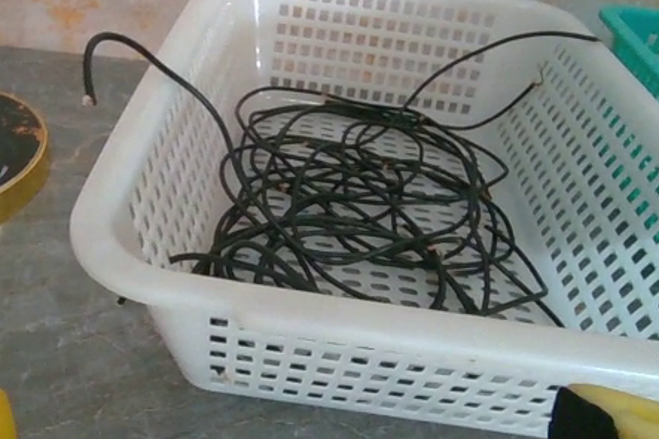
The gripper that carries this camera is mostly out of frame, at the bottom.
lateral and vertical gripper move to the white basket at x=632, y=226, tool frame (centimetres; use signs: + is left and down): [-18, 6]
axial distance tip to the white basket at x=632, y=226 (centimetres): 19
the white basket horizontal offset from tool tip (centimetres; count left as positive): -18
